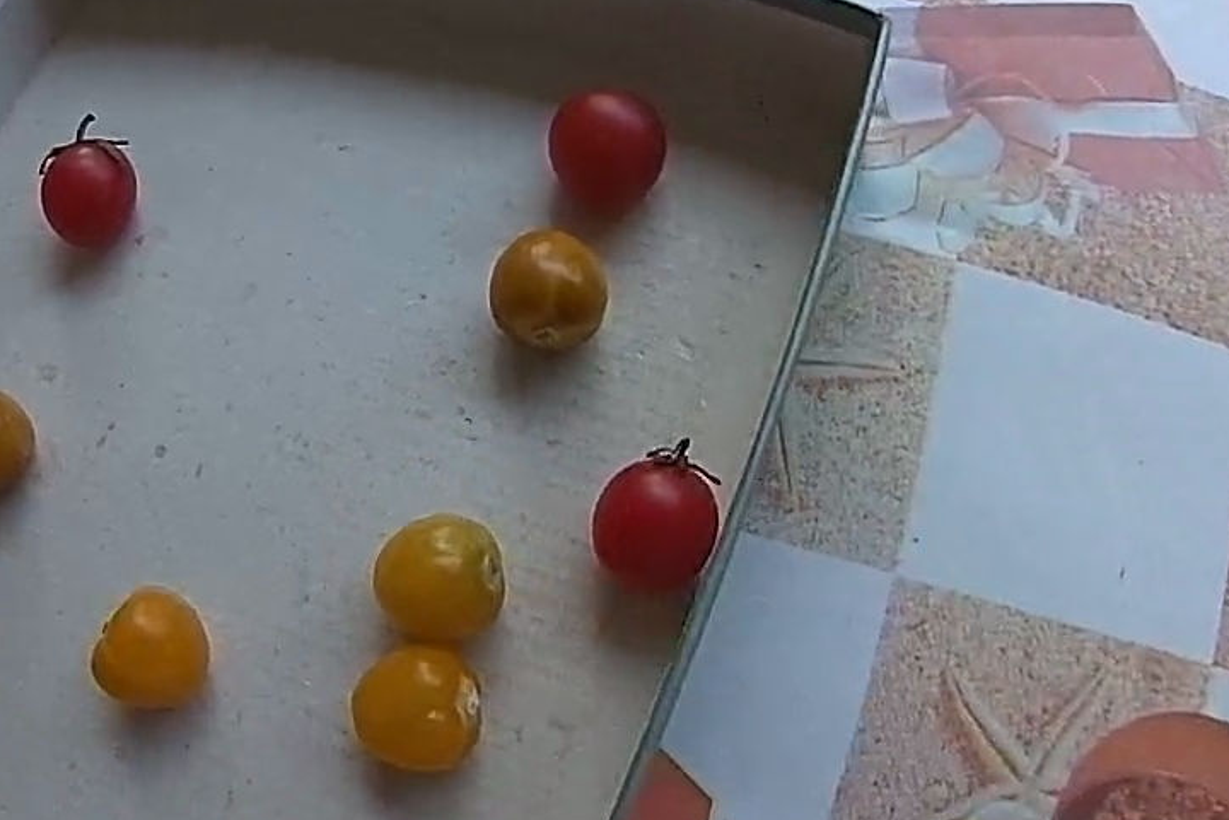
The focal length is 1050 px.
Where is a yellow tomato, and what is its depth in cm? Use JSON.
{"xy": [436, 569], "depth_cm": 17.3}
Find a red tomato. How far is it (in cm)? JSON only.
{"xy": [654, 515], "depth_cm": 16.7}
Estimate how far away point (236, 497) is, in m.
0.20
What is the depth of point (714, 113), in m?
0.20
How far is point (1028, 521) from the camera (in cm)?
17.3
